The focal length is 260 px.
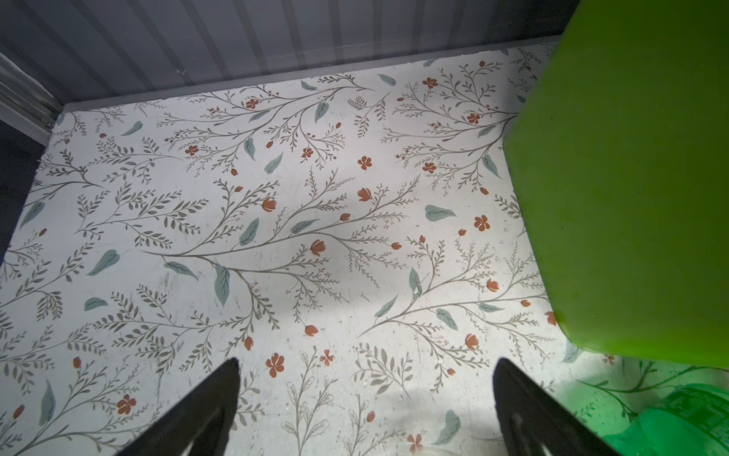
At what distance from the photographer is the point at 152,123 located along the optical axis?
33.0 cm

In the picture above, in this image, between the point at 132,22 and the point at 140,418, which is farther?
the point at 132,22

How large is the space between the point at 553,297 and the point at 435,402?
0.448 ft

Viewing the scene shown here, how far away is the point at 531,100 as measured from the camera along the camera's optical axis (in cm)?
24.0

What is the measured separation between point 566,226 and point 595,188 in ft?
0.127

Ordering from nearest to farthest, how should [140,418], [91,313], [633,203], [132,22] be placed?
[633,203], [140,418], [91,313], [132,22]

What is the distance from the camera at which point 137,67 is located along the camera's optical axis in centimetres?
35.3

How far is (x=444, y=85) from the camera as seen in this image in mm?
338

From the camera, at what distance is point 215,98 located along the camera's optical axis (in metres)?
0.342

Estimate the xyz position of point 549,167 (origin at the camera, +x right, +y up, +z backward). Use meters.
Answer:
(0.160, 0.049, -0.221)

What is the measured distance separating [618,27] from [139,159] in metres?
0.455

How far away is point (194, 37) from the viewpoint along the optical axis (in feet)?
1.086

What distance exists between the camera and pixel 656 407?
184mm

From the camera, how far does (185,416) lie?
6.9 centimetres

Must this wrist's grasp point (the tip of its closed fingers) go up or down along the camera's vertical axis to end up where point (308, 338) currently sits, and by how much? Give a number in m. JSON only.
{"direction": "down", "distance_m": 0.042}

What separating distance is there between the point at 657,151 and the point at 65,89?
64.3cm

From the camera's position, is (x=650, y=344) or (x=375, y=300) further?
(x=375, y=300)

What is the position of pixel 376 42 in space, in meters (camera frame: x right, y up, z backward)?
(0.017, 0.252, -0.371)

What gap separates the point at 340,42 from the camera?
0.364 m

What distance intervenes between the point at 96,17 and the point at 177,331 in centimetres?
35.4

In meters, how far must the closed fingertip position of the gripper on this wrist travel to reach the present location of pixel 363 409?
0.146

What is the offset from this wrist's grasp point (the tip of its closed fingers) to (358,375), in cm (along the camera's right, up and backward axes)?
(-0.5, -6.7, -12.6)

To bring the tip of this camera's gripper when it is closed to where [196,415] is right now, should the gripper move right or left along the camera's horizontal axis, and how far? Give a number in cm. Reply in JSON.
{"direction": "left", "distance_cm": 4.7}

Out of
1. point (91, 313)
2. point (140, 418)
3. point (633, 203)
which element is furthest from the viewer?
point (91, 313)

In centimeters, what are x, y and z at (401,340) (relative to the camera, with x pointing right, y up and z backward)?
(3.3, -9.4, -22.8)

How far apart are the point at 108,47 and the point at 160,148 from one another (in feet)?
0.482

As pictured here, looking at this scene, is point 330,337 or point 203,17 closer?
point 330,337
